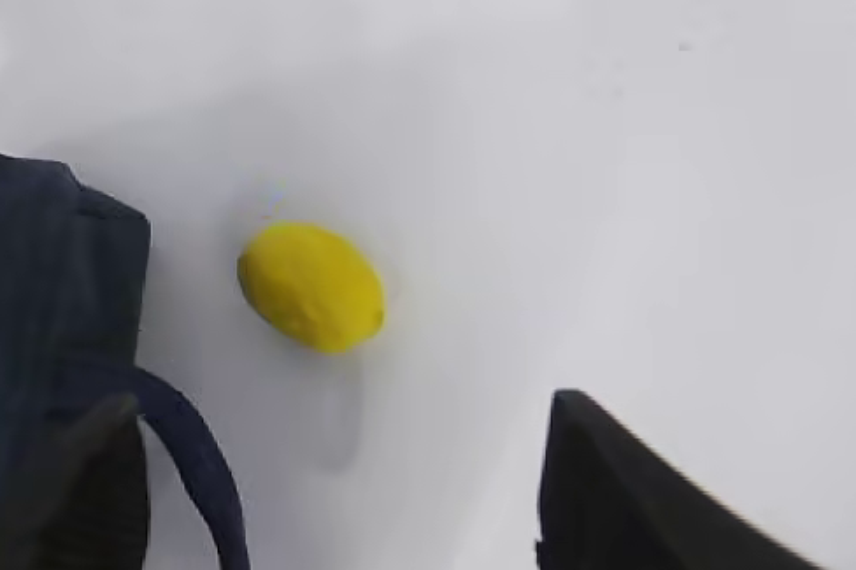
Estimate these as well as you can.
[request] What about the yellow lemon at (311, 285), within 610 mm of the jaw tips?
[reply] Yep.
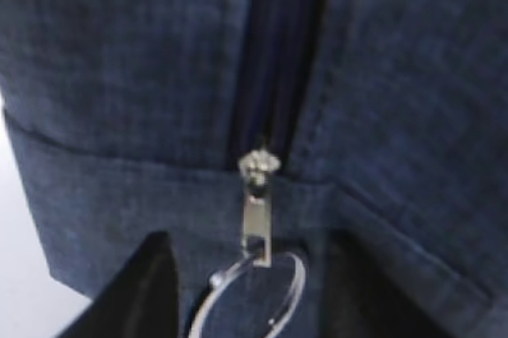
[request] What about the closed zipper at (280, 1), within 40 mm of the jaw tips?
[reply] Nope.
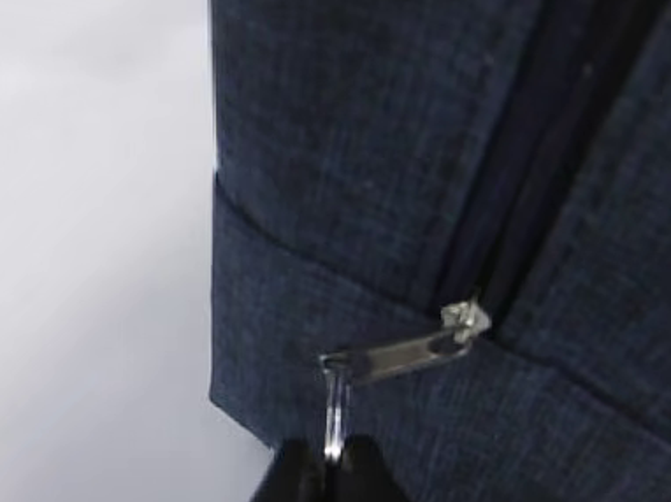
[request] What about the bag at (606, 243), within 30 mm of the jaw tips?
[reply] Nope.
